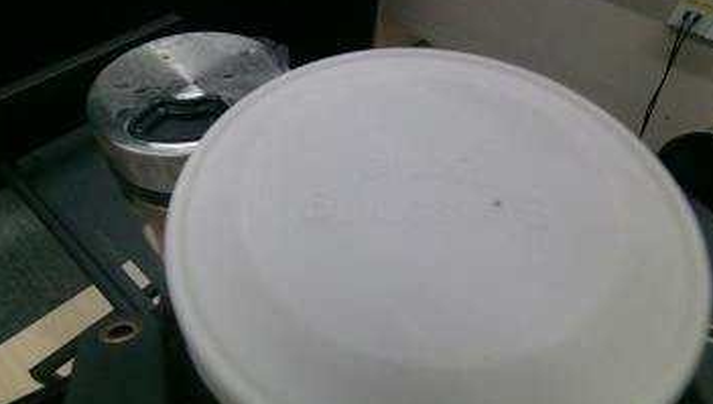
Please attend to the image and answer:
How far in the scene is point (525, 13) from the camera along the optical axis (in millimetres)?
1413

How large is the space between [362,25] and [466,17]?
36.6cm

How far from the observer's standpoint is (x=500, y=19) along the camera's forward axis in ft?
4.840

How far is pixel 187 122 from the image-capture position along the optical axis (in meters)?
0.137

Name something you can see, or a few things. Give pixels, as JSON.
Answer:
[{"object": "broad white lid", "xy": [437, 244]}]

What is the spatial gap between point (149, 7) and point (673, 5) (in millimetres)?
1398

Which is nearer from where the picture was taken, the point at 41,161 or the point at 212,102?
the point at 212,102

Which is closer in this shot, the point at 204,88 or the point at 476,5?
the point at 204,88

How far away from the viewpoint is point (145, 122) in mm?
135

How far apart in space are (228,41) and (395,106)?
3.95 inches

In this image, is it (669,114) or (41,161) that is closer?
(41,161)

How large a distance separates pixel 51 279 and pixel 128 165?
54.33 inches

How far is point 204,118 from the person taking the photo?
0.139 meters

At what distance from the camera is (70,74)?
0.271 m

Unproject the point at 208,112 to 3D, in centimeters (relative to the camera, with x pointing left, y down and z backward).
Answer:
(4.7, -2.8, -14.0)

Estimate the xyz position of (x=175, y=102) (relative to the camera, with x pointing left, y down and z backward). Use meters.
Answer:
(0.058, -0.032, -0.141)

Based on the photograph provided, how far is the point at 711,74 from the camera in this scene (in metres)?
1.210

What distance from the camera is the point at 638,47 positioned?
127.7 cm
